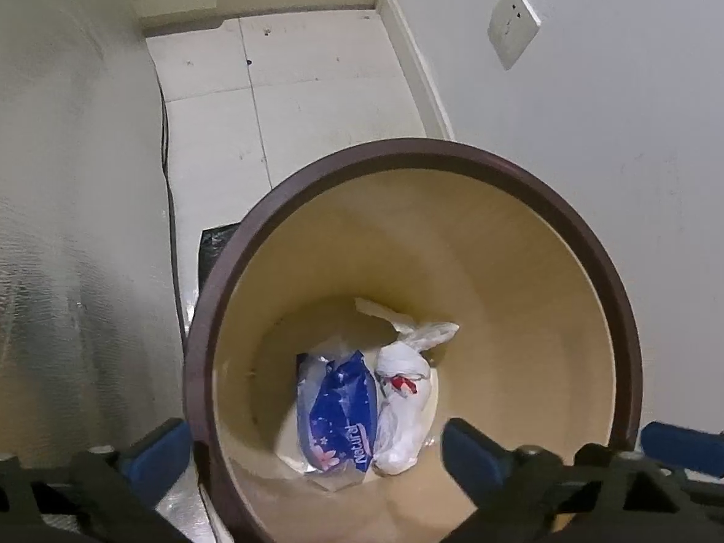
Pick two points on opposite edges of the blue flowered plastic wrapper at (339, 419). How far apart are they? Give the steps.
Real span ≈ 7.5 cm
Opposite edges: (296, 422), (377, 418)
Span in the image = √((377 - 296)² + (422 - 418)²) = 81 px
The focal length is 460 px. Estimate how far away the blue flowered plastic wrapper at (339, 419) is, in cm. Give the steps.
Depth = focal length · real span / span in the image = 460 · 7.5 / 81 = 42.6 cm
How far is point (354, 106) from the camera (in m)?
0.797
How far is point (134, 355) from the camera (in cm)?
43.7
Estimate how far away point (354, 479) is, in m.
0.398
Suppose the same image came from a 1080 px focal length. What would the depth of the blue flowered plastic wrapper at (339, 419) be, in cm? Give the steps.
Depth = focal length · real span / span in the image = 1080 · 7.5 / 81 = 100.0 cm
